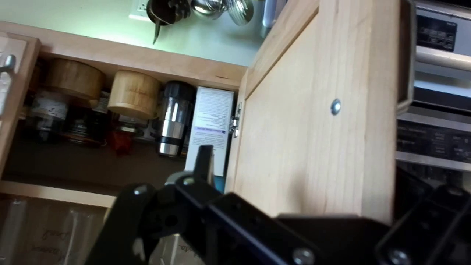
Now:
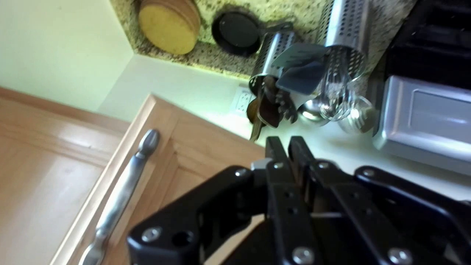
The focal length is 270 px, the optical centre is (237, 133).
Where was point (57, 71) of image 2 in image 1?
out of view
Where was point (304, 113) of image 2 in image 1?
[196, 7]
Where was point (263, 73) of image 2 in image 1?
out of view
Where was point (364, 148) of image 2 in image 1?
[257, 38]
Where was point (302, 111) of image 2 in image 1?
[194, 5]
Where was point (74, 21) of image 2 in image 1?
out of view
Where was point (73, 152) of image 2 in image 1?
out of view
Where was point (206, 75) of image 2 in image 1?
out of view
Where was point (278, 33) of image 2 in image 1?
out of view
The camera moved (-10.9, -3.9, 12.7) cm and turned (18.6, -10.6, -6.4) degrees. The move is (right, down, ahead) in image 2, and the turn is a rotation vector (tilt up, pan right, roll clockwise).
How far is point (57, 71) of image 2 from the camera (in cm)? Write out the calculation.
Match in image 1: out of view, so can't triangulate
Estimated depth ≈ 66.7 cm
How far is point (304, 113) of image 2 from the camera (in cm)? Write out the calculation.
Match in image 1: (196, 7)
Lens distortion: small
Corrected for the turn = (196, 7) rotated by (-18.6, 10.6, 6.4) degrees = (256, 102)
Disparity in x = 256 − 304 = -48 px
Pixels from centre = 256 − 237 = 19 px
Depth = (focal length × move right − pixels from centre × move ahead) / disparity = (270 × (-10.9) − 19 × 12.7) / (-48) = (-2943 − 241.3) / (-48) = -3184.3 / (-48) = 66.3 cm
